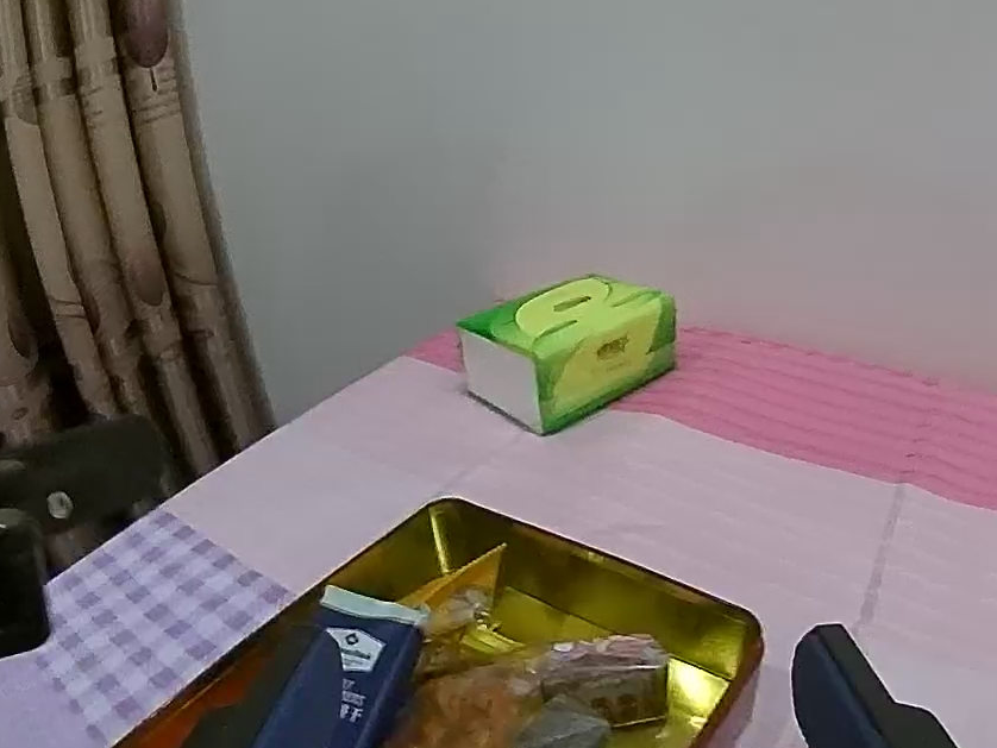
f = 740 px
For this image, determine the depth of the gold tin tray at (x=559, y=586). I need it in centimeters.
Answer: 34 centimeters
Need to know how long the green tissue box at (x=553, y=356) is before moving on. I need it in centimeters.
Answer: 16 centimeters
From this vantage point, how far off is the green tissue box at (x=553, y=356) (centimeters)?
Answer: 47 centimeters
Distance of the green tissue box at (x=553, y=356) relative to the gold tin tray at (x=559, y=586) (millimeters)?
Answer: 178 millimeters
